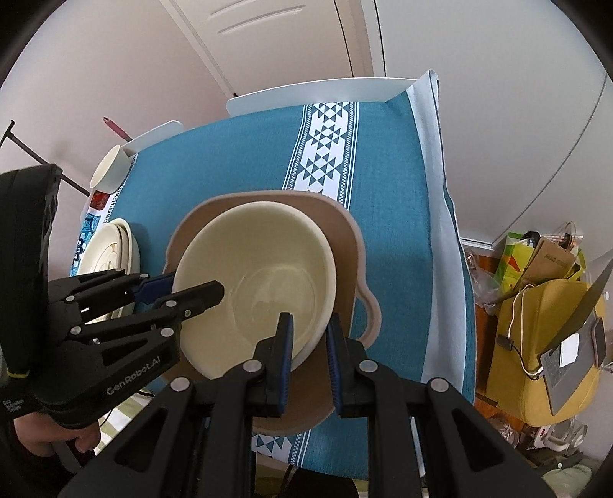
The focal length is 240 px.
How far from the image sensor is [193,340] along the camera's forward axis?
138 millimetres

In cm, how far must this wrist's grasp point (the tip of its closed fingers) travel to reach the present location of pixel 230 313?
6.8

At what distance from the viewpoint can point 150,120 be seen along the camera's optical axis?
803mm

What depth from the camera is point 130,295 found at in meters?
0.14

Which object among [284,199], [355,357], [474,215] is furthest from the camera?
[474,215]

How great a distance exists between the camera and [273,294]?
0.550 feet

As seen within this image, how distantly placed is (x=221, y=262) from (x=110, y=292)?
89 mm

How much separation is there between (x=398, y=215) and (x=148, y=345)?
20.3 centimetres

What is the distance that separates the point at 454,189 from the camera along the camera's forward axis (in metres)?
0.57

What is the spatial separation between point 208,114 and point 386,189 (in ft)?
4.60

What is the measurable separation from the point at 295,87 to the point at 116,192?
1.415ft

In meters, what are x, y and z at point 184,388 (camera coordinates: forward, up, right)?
(0.061, -0.042, -0.039)

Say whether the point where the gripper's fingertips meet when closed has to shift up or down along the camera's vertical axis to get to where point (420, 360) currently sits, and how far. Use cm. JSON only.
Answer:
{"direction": "down", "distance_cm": 3.8}

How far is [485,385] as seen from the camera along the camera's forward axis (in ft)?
1.99

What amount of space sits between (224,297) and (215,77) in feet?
5.10

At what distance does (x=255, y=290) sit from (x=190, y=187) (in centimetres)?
20.3

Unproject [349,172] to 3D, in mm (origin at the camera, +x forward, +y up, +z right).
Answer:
(218, 86, 45)

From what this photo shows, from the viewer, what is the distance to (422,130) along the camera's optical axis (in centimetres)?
18.2

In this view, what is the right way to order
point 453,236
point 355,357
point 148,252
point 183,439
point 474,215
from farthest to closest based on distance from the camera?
point 474,215, point 148,252, point 453,236, point 355,357, point 183,439

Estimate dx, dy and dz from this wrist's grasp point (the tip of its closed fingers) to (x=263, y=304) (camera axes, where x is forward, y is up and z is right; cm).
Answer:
(3.9, 0.4, -3.1)

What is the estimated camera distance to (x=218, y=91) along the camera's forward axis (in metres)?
1.15

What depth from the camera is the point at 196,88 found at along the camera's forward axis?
98.0 centimetres

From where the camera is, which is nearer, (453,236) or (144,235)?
(453,236)

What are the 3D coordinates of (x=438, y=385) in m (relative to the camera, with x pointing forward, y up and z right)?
(0.061, -0.042, 0.045)

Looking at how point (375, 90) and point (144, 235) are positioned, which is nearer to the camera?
point (375, 90)

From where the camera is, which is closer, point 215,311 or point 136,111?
point 215,311

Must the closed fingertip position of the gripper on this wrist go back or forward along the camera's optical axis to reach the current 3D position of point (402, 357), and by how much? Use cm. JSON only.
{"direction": "forward", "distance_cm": 2.5}
